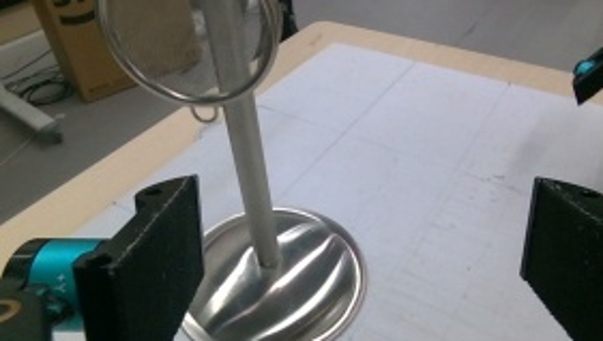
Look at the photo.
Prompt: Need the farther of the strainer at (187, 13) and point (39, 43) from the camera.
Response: point (39, 43)

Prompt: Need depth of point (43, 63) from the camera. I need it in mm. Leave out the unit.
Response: 2139

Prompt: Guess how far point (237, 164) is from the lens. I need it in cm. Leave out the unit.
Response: 28.9

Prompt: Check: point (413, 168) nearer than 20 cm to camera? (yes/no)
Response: No

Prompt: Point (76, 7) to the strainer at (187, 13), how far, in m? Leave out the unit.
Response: 1.736

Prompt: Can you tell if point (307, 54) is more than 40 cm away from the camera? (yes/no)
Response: Yes

